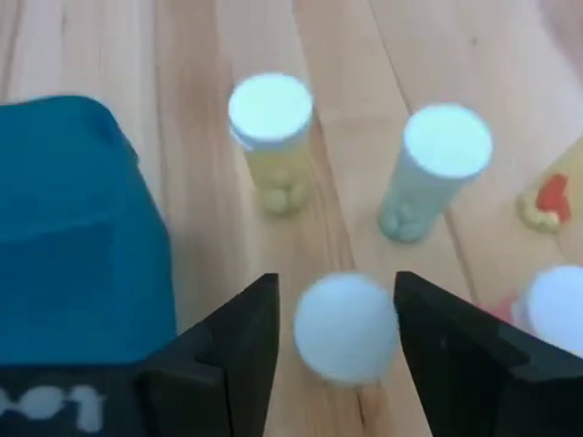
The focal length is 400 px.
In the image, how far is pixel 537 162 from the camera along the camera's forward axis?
182 millimetres

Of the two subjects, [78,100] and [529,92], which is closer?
[78,100]

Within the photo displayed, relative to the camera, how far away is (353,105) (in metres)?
0.200

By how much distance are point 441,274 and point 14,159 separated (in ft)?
0.543

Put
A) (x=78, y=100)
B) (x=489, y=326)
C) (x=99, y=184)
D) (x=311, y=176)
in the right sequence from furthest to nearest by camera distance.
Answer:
(x=311, y=176)
(x=99, y=184)
(x=78, y=100)
(x=489, y=326)

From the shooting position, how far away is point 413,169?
122 mm

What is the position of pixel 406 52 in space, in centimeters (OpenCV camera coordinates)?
(6.2, -9.0, 21.1)

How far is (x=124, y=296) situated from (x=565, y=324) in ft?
0.375

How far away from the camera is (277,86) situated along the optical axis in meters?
0.131

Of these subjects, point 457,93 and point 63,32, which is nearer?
point 457,93

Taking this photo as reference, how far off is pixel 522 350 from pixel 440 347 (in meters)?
0.017

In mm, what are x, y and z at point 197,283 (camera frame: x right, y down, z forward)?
(-39, 27, 169)

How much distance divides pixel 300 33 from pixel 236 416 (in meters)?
0.207

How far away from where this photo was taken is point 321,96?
0.666ft

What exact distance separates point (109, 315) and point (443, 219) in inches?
5.82

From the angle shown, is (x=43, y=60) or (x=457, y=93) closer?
(x=457, y=93)

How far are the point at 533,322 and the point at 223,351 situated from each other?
0.081 meters

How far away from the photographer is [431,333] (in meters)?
0.081

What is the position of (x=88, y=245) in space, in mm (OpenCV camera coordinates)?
(-89, 12, 176)

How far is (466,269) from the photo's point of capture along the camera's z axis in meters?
0.164

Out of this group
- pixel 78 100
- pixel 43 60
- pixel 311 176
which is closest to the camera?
pixel 78 100

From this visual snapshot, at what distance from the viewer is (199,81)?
0.210m

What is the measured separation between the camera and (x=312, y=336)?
0.100m
